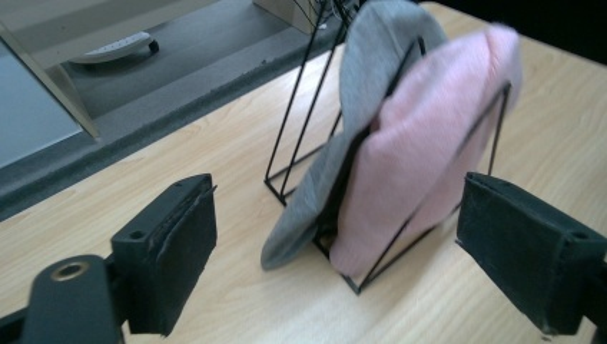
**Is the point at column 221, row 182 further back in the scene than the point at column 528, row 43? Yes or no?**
no

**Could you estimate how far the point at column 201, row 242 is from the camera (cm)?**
8.6 centimetres

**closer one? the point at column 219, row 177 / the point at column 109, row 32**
the point at column 219, row 177

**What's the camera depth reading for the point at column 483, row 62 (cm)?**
15.2 centimetres

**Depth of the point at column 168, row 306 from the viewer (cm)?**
6.9 centimetres

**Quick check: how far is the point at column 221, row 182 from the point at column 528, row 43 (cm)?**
51.6 centimetres

